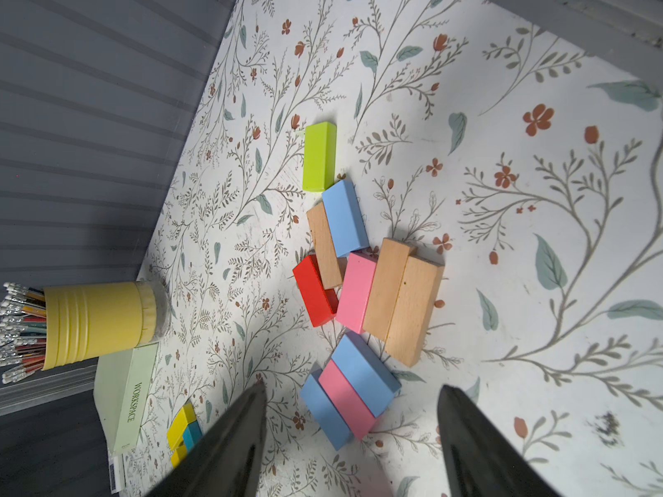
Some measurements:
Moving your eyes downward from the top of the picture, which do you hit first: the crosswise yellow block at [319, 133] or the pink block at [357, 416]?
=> The crosswise yellow block.
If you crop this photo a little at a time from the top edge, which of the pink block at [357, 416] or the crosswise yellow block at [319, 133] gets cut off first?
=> The crosswise yellow block.
